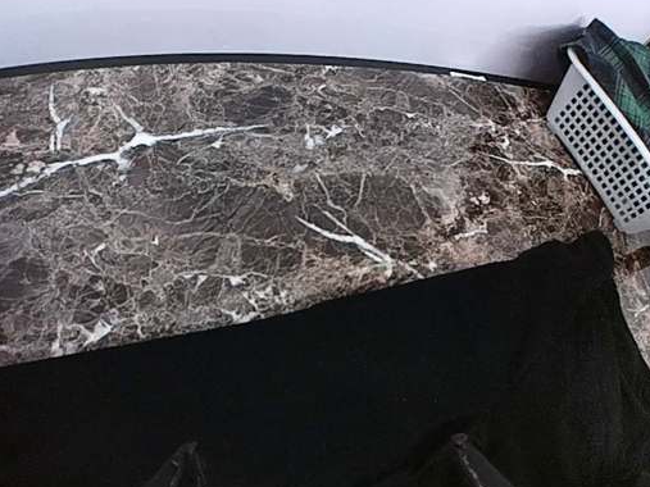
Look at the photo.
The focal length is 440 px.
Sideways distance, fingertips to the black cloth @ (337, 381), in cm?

1.2 centimetres to the right, approximately.

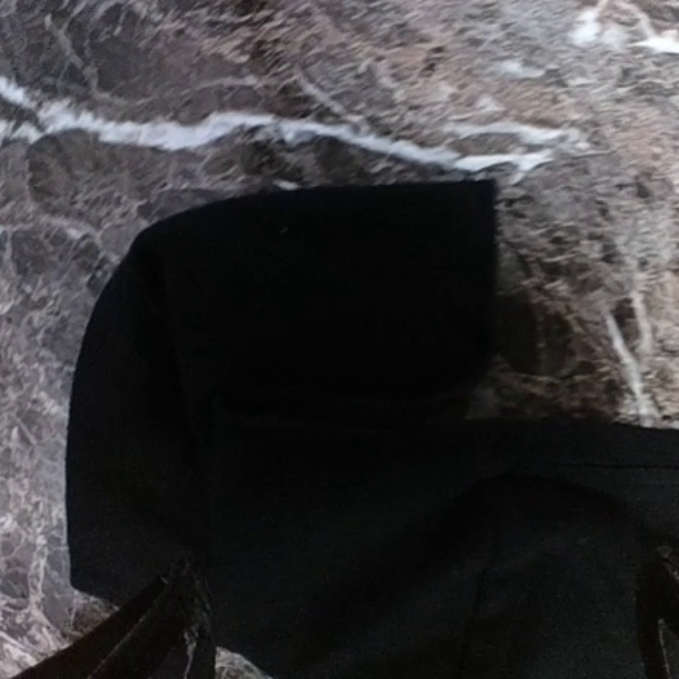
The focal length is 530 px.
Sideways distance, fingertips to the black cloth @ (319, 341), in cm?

2.6 centimetres to the left, approximately.

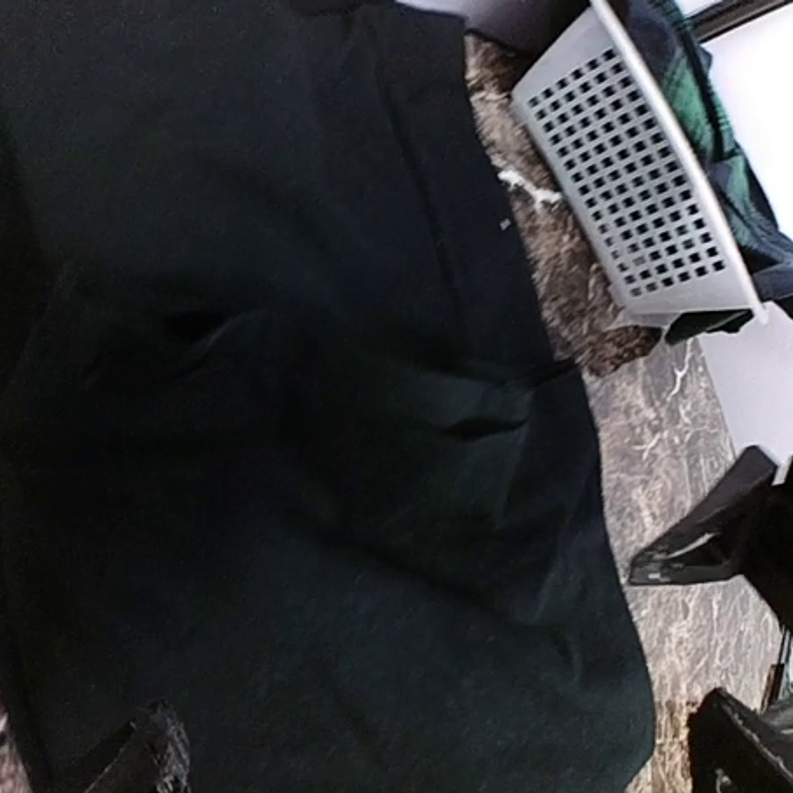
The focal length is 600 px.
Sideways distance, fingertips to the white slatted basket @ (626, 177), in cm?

12.9 centimetres to the right, approximately.

